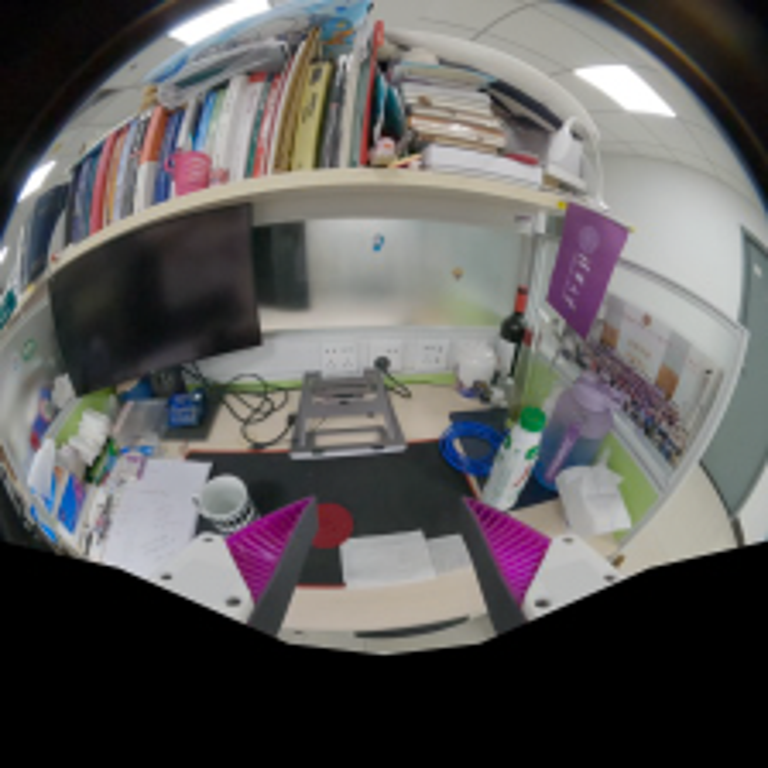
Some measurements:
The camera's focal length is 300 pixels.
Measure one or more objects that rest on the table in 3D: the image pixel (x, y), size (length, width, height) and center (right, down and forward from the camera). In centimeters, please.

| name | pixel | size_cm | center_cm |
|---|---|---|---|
| white tissue pack | [591, 502] | [16.1, 10.8, 11.2] | [35.8, 22.1, 38.9] |

